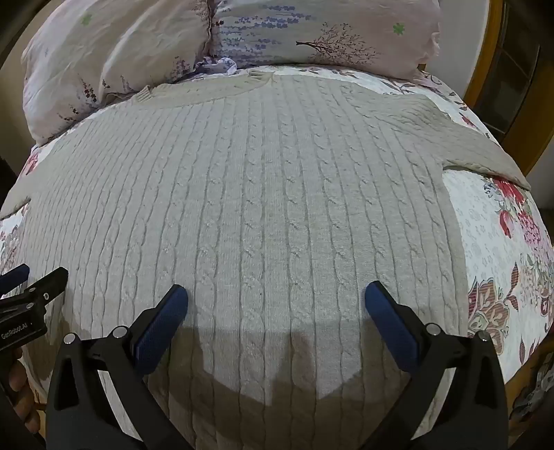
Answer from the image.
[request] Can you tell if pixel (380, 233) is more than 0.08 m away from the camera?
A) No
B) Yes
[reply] B) Yes
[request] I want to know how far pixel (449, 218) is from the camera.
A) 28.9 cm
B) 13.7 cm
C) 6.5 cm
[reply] B) 13.7 cm
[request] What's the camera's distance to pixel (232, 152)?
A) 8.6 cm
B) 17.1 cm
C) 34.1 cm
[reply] B) 17.1 cm
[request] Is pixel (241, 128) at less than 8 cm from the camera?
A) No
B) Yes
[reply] A) No
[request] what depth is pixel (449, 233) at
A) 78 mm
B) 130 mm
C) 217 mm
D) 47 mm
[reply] B) 130 mm
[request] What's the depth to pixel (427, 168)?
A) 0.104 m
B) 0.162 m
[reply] B) 0.162 m
